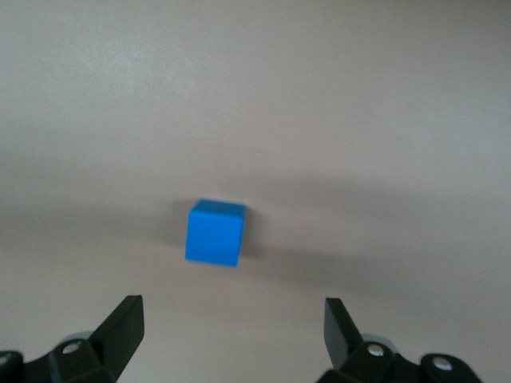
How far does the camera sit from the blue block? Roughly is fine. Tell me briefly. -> Depth: 28 centimetres.
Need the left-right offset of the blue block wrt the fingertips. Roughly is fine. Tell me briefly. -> 3 centimetres to the left, more or less.
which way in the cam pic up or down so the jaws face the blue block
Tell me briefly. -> Looks like up.
